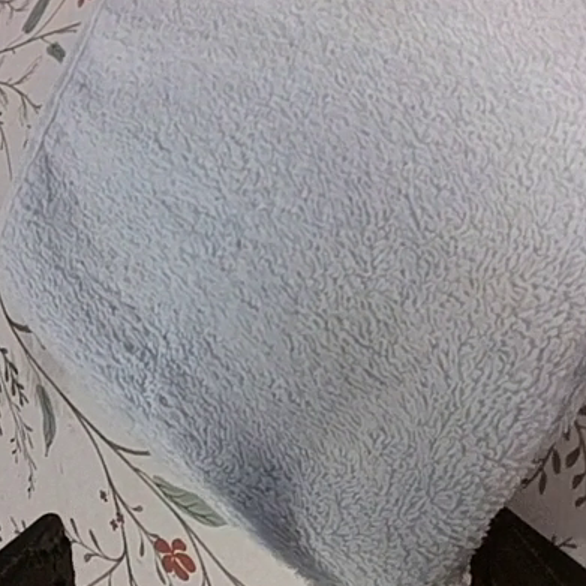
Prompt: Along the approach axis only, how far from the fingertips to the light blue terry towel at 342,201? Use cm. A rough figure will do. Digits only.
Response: 4

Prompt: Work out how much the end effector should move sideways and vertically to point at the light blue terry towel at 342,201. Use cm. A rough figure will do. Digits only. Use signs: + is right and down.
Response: +2, -6

